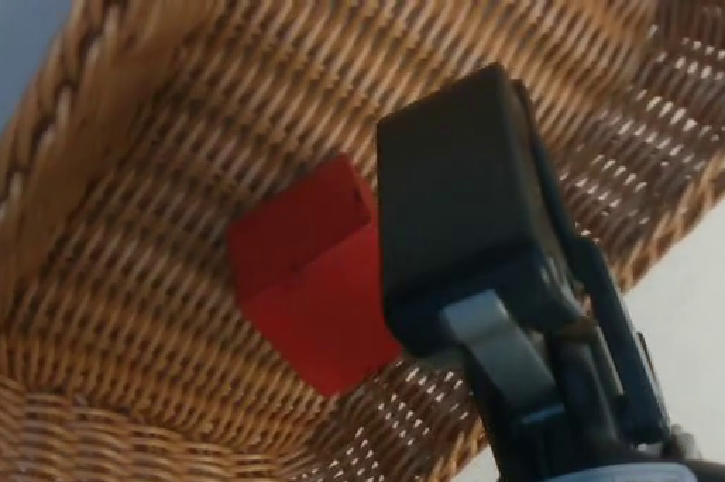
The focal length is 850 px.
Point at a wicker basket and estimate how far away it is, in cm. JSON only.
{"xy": [140, 423], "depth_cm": 34.0}
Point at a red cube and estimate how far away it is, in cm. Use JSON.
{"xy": [303, 275], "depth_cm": 26.1}
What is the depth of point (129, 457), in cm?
33.0
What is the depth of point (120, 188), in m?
0.28
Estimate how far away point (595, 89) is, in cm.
30.5
